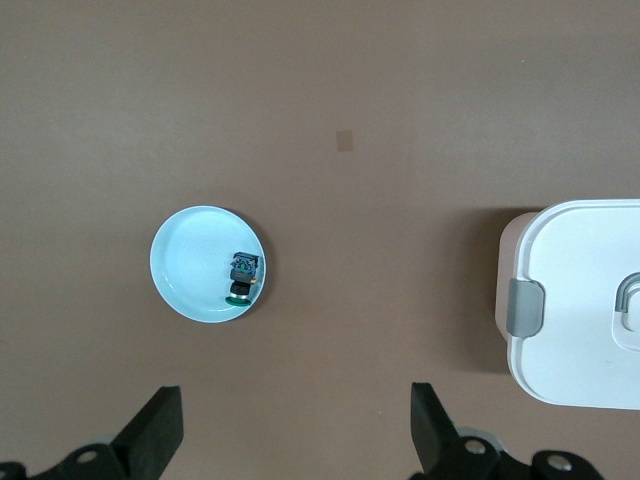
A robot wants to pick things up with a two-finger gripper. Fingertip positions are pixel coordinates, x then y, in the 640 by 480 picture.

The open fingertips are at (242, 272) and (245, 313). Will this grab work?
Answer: No

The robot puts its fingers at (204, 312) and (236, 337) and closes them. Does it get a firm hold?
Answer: No

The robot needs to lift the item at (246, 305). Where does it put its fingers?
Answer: [[225, 290], [242, 319]]

